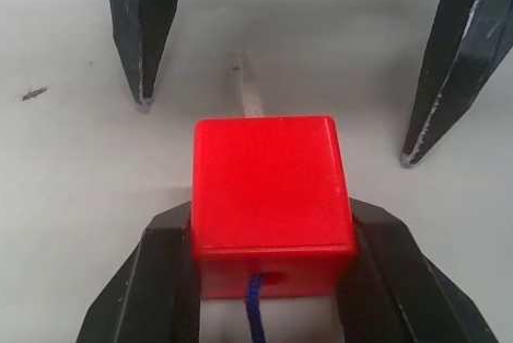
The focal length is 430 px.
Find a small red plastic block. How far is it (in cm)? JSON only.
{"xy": [270, 205], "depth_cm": 7.8}
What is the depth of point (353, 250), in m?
0.075
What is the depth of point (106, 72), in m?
0.131
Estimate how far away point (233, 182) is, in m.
0.081
